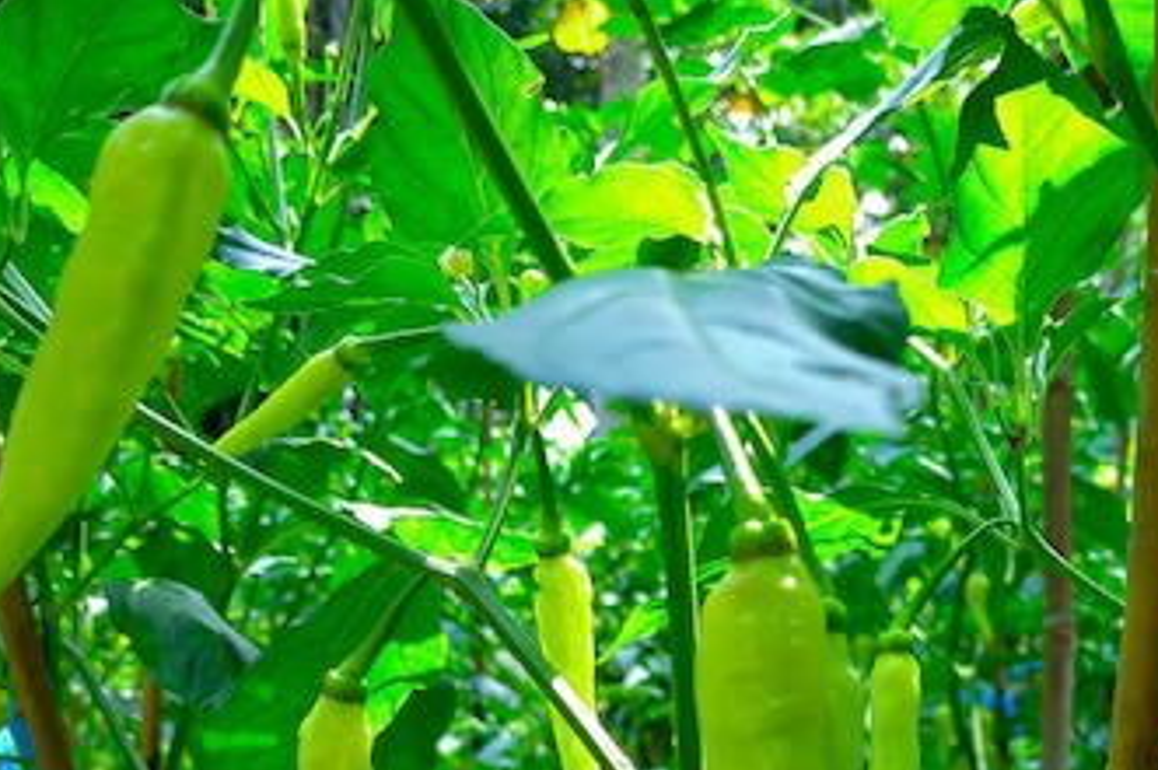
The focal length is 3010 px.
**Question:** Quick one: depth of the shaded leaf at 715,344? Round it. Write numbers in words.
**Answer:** seventeen inches

